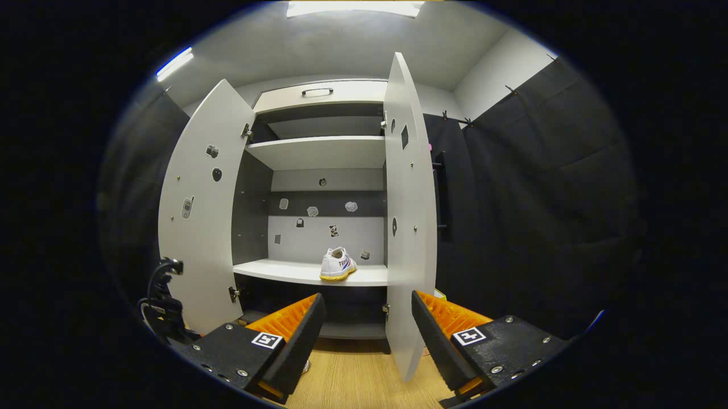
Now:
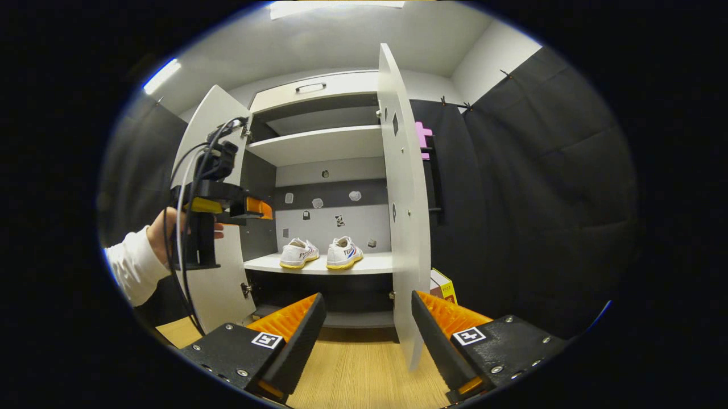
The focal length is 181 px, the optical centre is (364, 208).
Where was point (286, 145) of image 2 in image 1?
[286, 149]
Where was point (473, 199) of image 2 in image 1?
[468, 214]
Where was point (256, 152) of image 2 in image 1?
[254, 154]
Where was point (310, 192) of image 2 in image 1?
[305, 200]
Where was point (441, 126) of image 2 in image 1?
[440, 141]
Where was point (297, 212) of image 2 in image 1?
[290, 219]
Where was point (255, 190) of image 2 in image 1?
[250, 192]
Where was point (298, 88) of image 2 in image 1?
[304, 92]
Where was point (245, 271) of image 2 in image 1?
[234, 275]
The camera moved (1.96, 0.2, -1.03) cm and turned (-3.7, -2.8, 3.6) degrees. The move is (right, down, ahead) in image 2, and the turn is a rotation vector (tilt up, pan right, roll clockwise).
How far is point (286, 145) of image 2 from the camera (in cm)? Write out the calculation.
Match in image 1: (286, 149)
Lens distortion: too large to triangulate
Estimated depth ≈ 57.5 cm
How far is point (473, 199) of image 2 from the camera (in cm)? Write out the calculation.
Match in image 1: (468, 214)
Lens distortion: too large to triangulate
Estimated depth ≈ 88.5 cm
